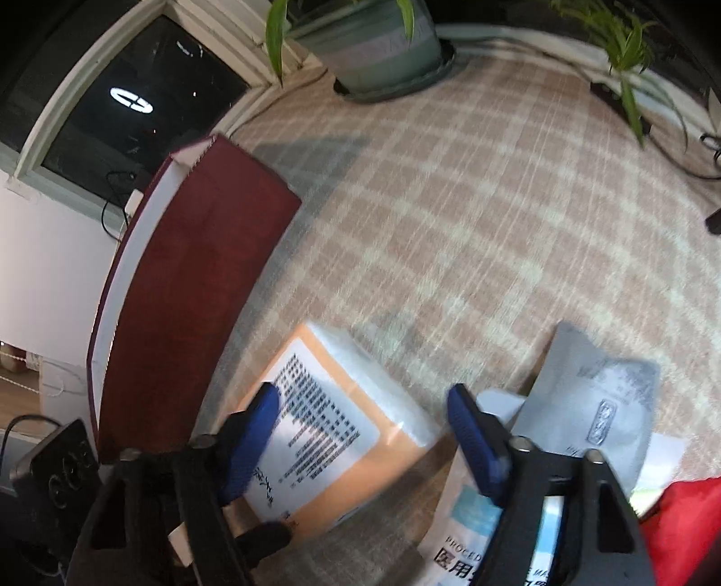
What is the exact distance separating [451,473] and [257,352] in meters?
0.16

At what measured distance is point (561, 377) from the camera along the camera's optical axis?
9.4cm

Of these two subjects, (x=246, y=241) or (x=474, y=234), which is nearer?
(x=474, y=234)

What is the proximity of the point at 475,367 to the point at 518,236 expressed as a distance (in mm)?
78

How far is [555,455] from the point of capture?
60 millimetres

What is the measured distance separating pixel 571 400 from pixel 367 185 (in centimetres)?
19.2

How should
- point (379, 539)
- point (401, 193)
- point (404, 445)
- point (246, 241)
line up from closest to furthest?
point (404, 445) < point (379, 539) < point (401, 193) < point (246, 241)

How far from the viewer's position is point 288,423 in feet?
0.39

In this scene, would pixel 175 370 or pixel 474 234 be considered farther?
pixel 175 370

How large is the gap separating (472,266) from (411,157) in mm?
104

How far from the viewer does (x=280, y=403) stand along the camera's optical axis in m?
0.11

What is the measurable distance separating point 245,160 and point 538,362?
0.739 ft

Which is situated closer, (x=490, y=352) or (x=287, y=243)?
(x=490, y=352)

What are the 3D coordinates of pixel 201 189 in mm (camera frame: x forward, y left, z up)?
(154, 109, 85)

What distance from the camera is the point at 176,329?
0.18 meters

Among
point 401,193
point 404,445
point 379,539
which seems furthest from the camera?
point 401,193

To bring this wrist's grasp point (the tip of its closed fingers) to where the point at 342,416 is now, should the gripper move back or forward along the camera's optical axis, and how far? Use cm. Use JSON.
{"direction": "back", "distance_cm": 2.1}

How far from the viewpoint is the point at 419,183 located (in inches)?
6.95

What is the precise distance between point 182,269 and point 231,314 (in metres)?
0.06

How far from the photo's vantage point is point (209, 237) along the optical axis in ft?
0.58

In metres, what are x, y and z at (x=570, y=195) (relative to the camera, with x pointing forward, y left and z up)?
(0.123, -0.128, 0.072)

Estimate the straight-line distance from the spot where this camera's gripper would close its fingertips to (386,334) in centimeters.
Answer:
4.1

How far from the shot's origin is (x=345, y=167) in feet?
0.71

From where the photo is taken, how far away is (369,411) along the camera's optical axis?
105 millimetres

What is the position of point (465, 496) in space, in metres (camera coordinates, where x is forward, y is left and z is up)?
(0.102, -0.048, -0.085)

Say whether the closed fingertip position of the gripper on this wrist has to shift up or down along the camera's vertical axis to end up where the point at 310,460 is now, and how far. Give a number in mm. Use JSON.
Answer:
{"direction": "down", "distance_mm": 28}

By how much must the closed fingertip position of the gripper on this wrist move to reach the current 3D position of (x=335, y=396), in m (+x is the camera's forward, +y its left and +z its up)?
(-0.017, 0.012, 0.002)
